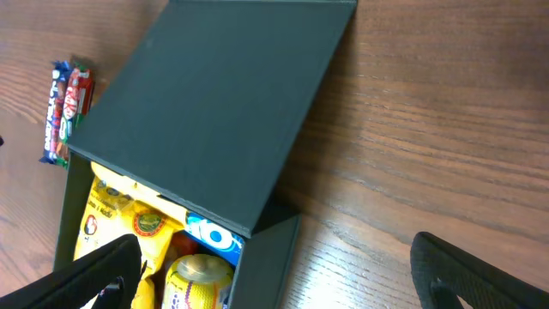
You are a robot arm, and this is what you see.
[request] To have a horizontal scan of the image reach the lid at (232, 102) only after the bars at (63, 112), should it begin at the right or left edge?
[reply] left
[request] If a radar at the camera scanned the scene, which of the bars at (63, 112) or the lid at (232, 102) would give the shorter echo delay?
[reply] the lid
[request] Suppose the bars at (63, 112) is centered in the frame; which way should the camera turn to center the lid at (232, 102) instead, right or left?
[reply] right
